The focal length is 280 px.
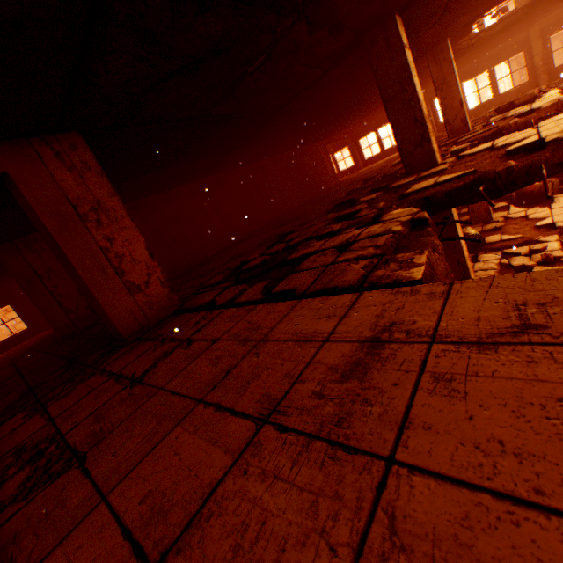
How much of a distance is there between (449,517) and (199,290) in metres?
4.52

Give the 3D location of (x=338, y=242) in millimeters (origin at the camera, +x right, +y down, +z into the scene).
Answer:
(697, -481, 3457)

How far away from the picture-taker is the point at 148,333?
3691 mm

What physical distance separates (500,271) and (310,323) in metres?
7.20

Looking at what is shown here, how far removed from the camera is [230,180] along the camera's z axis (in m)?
11.8

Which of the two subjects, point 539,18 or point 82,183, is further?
point 539,18

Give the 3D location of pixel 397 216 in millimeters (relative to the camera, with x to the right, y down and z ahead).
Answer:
(1384, -773, 3367)

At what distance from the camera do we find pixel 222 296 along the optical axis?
3.67 metres

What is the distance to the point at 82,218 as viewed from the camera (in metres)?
3.54

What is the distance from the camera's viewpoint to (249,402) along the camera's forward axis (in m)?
1.39

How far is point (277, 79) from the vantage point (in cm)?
509

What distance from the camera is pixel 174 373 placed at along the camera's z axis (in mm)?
2127

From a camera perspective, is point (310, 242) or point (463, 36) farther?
point (463, 36)

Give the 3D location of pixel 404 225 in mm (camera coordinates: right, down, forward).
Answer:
(1302, -593, 2986)

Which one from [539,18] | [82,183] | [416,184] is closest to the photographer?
[82,183]

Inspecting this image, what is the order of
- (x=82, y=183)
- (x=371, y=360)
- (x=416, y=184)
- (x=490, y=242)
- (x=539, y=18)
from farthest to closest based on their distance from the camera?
(x=539, y=18) → (x=490, y=242) → (x=416, y=184) → (x=82, y=183) → (x=371, y=360)

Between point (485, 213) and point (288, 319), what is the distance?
34.3 feet

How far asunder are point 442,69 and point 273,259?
8.61m

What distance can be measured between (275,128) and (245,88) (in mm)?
3901

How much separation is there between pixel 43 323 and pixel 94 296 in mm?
14794

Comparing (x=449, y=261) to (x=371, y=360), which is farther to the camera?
(x=449, y=261)

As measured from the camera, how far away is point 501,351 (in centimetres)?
100

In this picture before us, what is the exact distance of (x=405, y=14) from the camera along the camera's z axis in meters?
4.96
